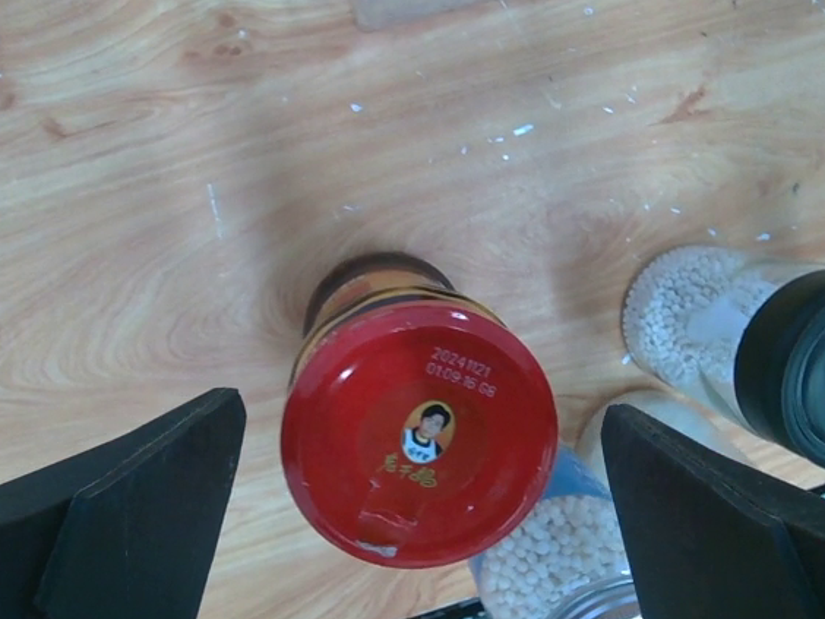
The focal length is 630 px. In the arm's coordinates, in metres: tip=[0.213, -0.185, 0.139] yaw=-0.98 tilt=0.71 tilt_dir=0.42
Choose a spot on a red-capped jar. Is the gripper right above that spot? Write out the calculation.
Red-capped jar: at (422, 414)
Where the gripper would land: (419, 412)
Offset right in the image ≈ 0.000 m
Offset up in the image ≈ 0.001 m
Image right, in the arm's axes = (cos(yaw), sin(yaw)) = (cos(-0.98), sin(-0.98)) = (0.557, -0.830)
Image up, in the arm's axes = (-sin(yaw), cos(yaw)) = (0.830, 0.557)
Move = offset right · image right + offset up · image up = 0.000 · (0.557, -0.830) + 0.001 · (0.830, 0.557) = (0.001, 0.001) m
Goal = tip + move = (0.213, -0.185) + (0.001, 0.001) = (0.214, -0.184) m
Distance to move = √(0.001² + 0.001²) = 0.001 m
Lined up (within 0.02 m)? 0.001 < 0.02, so yes
